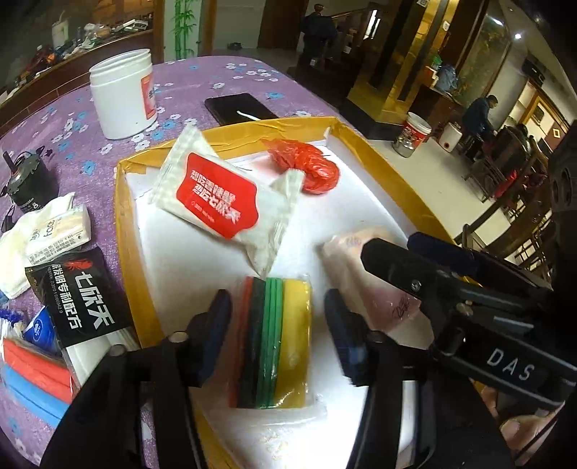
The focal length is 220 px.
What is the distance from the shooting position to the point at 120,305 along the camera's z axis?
0.103m

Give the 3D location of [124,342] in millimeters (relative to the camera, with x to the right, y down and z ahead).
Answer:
(-83, 57, 90)

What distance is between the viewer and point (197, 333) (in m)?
0.078

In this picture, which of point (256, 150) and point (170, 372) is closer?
point (170, 372)

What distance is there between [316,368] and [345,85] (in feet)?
8.929

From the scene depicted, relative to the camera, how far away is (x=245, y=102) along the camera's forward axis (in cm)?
28.8

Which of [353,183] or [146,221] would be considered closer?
[146,221]

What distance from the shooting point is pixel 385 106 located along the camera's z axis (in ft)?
5.118

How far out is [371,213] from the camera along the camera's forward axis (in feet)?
0.689

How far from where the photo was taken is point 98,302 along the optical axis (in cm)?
9.3

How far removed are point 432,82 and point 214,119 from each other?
2.279 m

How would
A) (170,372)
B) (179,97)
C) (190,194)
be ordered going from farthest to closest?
(179,97) → (190,194) → (170,372)

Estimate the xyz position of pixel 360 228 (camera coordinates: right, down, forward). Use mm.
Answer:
(78, -8, 197)

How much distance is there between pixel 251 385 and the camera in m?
0.100

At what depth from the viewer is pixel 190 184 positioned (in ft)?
0.518

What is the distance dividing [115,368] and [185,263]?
0.347 ft

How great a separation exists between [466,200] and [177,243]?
9.052 feet

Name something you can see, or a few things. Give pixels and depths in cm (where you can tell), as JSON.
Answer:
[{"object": "crumpled red bag", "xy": [306, 166]}, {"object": "red-and-blue pack", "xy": [32, 378]}, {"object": "red-and-white snack packet", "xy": [219, 194], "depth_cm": 14.4}, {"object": "black snack bag", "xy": [77, 291]}]
